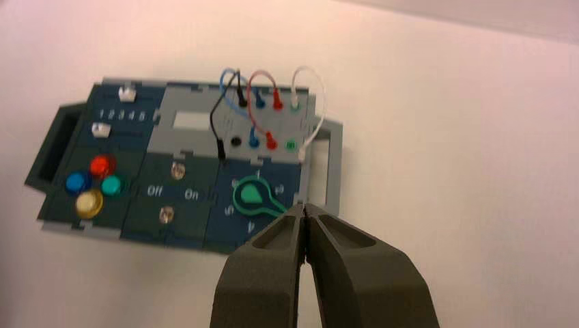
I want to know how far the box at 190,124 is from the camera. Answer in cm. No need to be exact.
Approx. 38 centimetres
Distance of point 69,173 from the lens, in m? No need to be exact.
Approx. 0.36 metres
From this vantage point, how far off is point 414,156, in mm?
Approx. 424 millimetres
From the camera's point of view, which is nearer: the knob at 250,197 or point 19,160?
The knob at 250,197
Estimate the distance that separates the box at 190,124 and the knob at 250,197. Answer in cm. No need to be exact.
Approx. 14 centimetres
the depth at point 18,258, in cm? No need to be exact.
Approx. 41 centimetres
